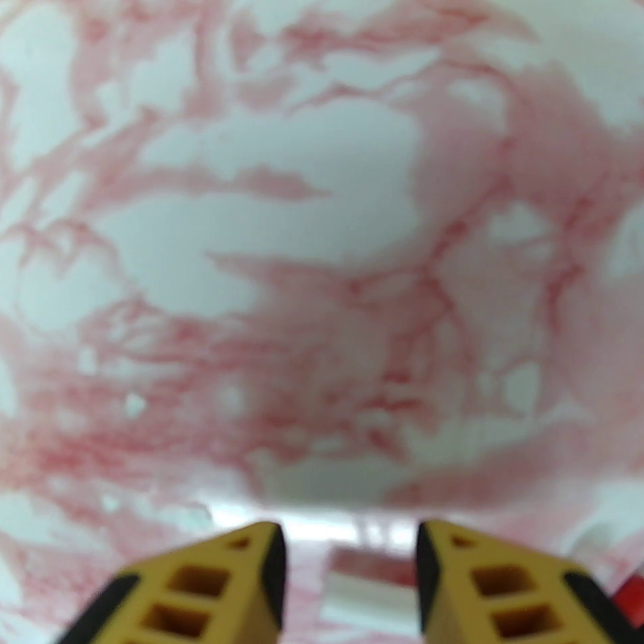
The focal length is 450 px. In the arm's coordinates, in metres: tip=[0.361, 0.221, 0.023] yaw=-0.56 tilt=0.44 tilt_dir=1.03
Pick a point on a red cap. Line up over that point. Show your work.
Red cap: pixel (636, 597)
Going straight down, the gripper lands at: (361, 503)
Error right in the image ~ 0.099 m
Error up in the image ~ -0.050 m
Image right, in the arm's axes = (cos(yaw), sin(yaw)) = (cos(-0.56), sin(-0.56)) = (0.847, -0.531)
Image up, in the arm's axes = (-sin(yaw), cos(yaw)) = (0.531, 0.847)
Move = error right * image right + error up * image up = 0.099 * (0.847, -0.531) + (-0.050) * (0.531, 0.847) = (0.057, -0.095) m
Target = tip + move = (0.361, 0.221) + (0.057, -0.095) = (0.418, 0.126) m
Distance to move = sqrt(0.057**2 + (-0.095)**2) = 0.111 m
Lined up already (within 0.02 m)? 0.111 >= 0.02, so no
